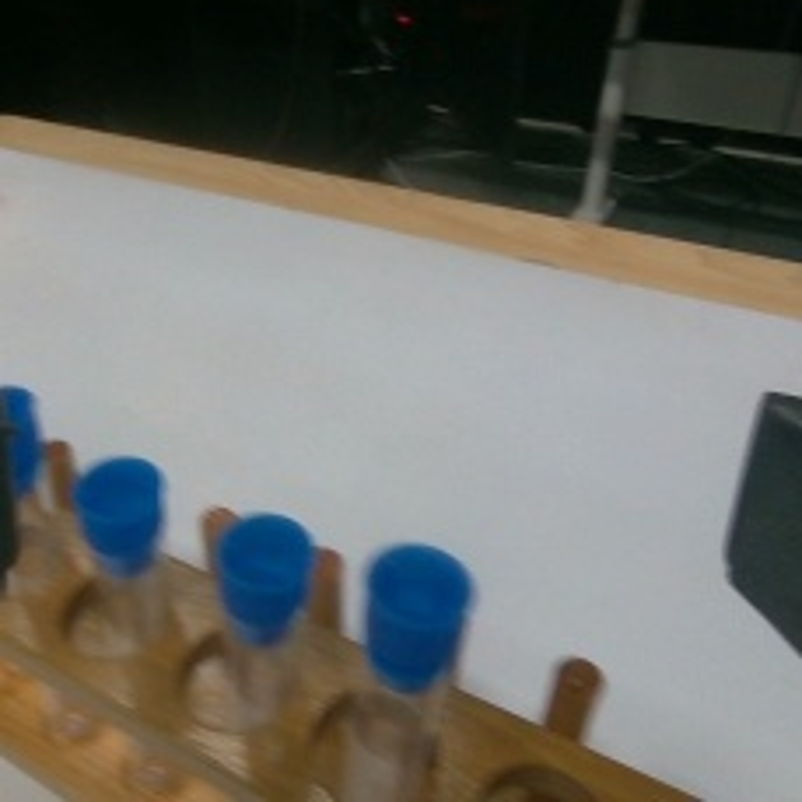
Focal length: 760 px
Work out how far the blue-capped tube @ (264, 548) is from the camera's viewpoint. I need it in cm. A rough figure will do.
13
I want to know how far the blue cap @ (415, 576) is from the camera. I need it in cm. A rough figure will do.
12
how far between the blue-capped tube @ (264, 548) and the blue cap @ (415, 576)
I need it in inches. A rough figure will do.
1
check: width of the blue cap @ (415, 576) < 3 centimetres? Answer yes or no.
Yes
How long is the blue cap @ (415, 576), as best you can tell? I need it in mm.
21
